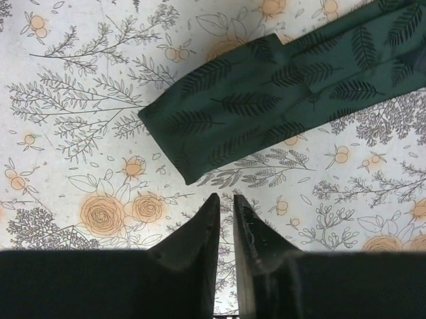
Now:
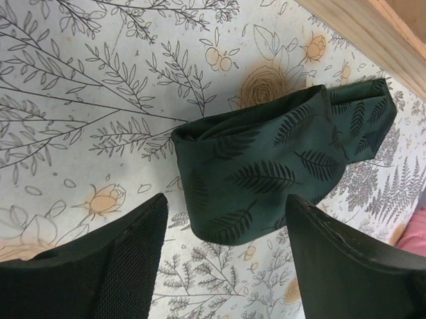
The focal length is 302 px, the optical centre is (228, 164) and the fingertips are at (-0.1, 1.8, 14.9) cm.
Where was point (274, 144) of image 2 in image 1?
[182, 97]
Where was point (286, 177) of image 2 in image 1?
[202, 120]
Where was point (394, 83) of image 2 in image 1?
out of view
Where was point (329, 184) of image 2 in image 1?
[262, 118]
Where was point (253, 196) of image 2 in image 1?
[180, 139]
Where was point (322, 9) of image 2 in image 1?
out of view
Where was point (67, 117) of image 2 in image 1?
[97, 120]
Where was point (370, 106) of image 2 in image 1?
[381, 26]
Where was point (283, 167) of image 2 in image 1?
[198, 113]
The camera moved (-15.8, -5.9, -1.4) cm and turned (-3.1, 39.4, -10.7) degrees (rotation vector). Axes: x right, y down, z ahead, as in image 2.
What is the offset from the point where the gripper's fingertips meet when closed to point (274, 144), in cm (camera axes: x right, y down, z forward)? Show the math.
Same point in image 1: (182, 97)
Lens distortion: small
Without the rotation = (182, 97) rotated by (3.1, -39.4, 10.7) degrees = (-83, 7)
Shift in x = -83 - 274 = -357 px
Pixels from centre = -83 - 228 = -311 px
Depth = (focal length × move right - pixels from centre × move ahead) / shift = (302 × (-15.8) - (-311) × (-1.4)) / (-357) = (-4771.6 - 435.4) / (-357) = -5207 / (-357) = 14.6 cm
Right of the camera = (x - centre x) × depth / focal length = (274 - 228) × 14.6 / 302 = 2.2 cm
Down from the camera = (y - centre y) × depth / focal length = (144 - 164) × 14.6 / 302 = -1.0 cm
Offset = (right, down, depth) - fingertips = (2.2, -1.0, 14.6) - (-0.1, 1.8, 14.9) = (2.3, -2.8, -0.3) cm
Would closing now pinch that exact spot? no
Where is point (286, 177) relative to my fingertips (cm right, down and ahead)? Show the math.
Same point in image 1: (202, 120)
Lens distortion: small
Without the rotation = (202, 120) rotated by (3.1, -39.4, 10.7) degrees = (-51, 52)
Shift in x = -51 - 286 = -337 px
Pixels from centre = -51 - 228 = -279 px
Depth = (focal length × move right - pixels from centre × move ahead) / shift = (302 × (-15.8) - (-279) × (-1.4)) / (-337) = (-4771.6 - 390.6) / (-337) = -5162.2 / (-337) = 15.3 cm
Right of the camera = (x - centre x) × depth / focal length = (286 - 228) × 15.3 / 302 = 2.9 cm
Down from the camera = (y - centre y) × depth / focal length = (177 - 164) × 15.3 / 302 = 0.7 cm
Offset = (right, down, depth) - fingertips = (2.9, 0.7, 15.3) - (-0.1, 1.8, 14.9) = (3.0, -1.1, 0.4) cm
Would closing now pinch that exact spot? maybe
